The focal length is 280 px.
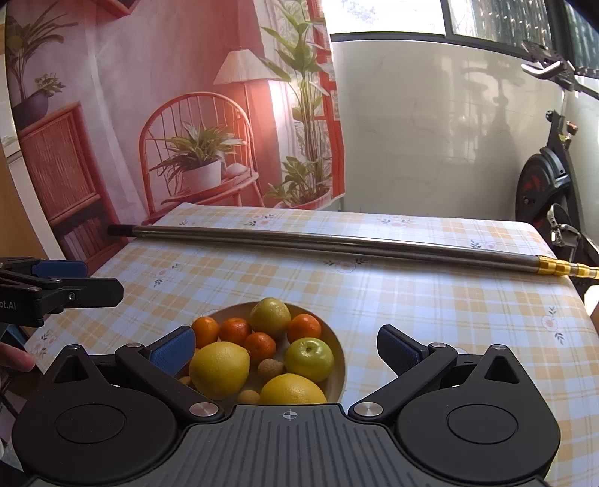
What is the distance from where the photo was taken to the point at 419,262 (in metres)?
0.394

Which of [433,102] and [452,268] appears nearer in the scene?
[452,268]

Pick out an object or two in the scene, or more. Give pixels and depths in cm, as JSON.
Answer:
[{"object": "long steel pole", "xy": [337, 243], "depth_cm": 43.3}, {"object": "cream bowl", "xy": [232, 308], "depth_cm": 33.6}]

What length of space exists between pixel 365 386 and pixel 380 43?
1413mm

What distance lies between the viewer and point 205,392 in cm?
23.3

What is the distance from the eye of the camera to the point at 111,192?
68.2cm

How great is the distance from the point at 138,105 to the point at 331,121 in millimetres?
815

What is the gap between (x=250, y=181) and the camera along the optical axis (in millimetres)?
988

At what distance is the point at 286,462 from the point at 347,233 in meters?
0.472

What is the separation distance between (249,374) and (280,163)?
3.038 feet

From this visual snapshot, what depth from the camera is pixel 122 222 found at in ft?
2.419

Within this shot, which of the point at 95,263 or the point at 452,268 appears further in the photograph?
the point at 95,263

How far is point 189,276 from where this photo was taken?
1.481ft

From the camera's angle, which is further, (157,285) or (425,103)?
(425,103)

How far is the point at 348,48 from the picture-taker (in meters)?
1.034

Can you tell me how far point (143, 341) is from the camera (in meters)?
0.340

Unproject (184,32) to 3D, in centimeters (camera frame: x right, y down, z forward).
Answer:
(-31.1, -70.3, 59.8)

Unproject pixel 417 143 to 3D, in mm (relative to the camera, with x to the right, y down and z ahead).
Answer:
(658, -594, 1199)
